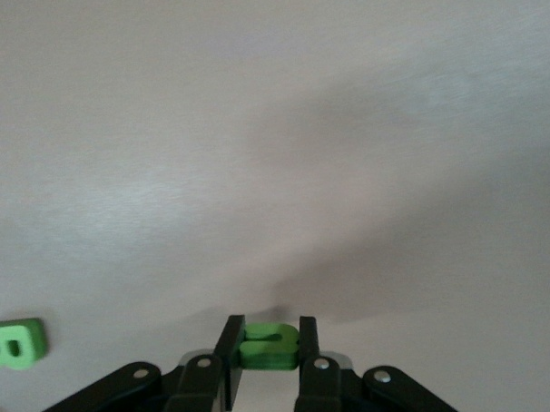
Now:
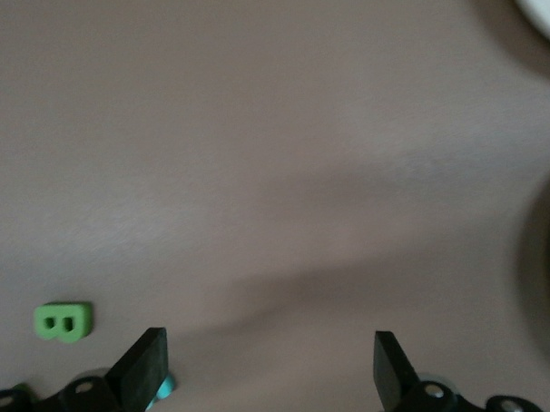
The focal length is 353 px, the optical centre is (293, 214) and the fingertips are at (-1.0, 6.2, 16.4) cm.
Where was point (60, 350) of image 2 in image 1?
[11, 378]
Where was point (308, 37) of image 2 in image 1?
out of view
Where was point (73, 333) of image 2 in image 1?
[21, 358]
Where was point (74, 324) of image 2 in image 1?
[21, 347]
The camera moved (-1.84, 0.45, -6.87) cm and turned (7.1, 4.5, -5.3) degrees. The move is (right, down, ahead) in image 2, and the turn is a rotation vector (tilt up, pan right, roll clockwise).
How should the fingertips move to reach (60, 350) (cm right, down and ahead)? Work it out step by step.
In image 1: (11, 378)
Lens distortion: small
Without the rotation = (11, 378) rotated by (-7.1, -4.5, 5.3) degrees = (-78, 417)
Disparity in x = -78 - 60 = -138 px
Pixels from centre = -78 - 293 = -371 px
Depth = (focal length × move right - pixels from centre × move ahead) / disparity = (353 × (-1.84) - (-371) × (-6.87)) / (-138) = (-649.52 - 2548.77) / (-138) = -3198.29 / (-138) = 23.2 cm
Right of the camera ≈ -15.5 cm
Down from the camera ≈ 9.1 cm
Offset = (right, down, depth) - fingertips = (-15.5, 9.1, 23.2) - (-1.0, 6.2, 16.4) = (-14.5, 2.9, 6.8) cm
Is that point where the fingertips would close? no
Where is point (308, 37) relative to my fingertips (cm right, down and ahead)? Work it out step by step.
In image 1: out of view, so can't triangulate
Depth ≈ 23.8 cm
Right of the camera = (x - centre x) × depth / focal length = (308 - 293) × 23.8 / 353 = 1.0 cm
Down from the camera = (y - centre y) × depth / focal length = (37 - 214) × 23.8 / 353 = -11.9 cm
Offset = (right, down, depth) - fingertips = (1.0, -11.9, 23.8) - (-1.0, 6.2, 16.4) = (2.0, -18.1, 7.4) cm
Is that point where the fingertips would close? no
